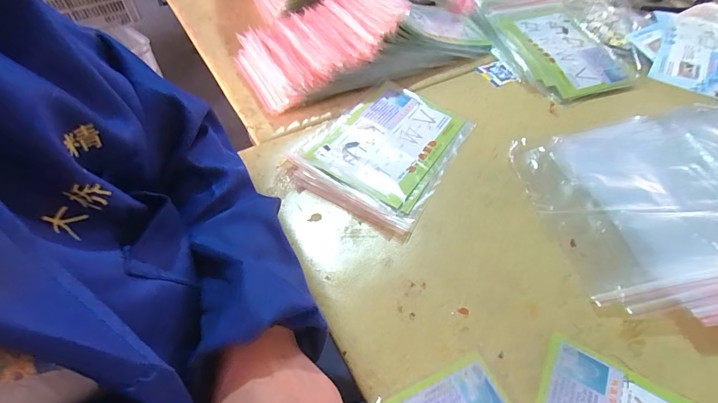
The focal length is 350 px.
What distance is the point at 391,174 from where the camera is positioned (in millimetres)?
450

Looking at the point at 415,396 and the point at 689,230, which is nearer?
the point at 415,396

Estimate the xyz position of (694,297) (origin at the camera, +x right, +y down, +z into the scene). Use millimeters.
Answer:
(322, 93, 341)

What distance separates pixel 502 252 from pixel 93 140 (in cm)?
37.8

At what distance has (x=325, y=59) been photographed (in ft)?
1.674

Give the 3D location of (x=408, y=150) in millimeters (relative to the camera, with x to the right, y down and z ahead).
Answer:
(67, -69, 482)

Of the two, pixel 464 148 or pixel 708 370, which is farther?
pixel 464 148

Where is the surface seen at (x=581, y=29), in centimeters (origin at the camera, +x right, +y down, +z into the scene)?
(41.2, -31.9, 65.8)

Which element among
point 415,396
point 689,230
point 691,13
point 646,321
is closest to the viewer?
point 415,396

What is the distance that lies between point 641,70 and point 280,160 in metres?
0.632

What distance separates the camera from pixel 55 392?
17.0 centimetres

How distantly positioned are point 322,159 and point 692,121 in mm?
535

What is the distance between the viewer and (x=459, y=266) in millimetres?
382

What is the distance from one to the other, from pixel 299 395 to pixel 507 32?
0.667 metres

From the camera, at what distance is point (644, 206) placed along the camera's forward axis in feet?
1.385

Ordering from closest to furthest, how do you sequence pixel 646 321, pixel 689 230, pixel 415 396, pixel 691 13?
pixel 415 396, pixel 646 321, pixel 689 230, pixel 691 13

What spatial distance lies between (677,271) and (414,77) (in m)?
0.421

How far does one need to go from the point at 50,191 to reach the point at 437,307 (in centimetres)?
31.2

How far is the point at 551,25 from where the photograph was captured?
64.8 centimetres

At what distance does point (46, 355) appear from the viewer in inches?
5.90

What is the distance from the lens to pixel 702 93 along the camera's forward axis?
584 millimetres

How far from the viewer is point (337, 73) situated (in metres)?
0.515
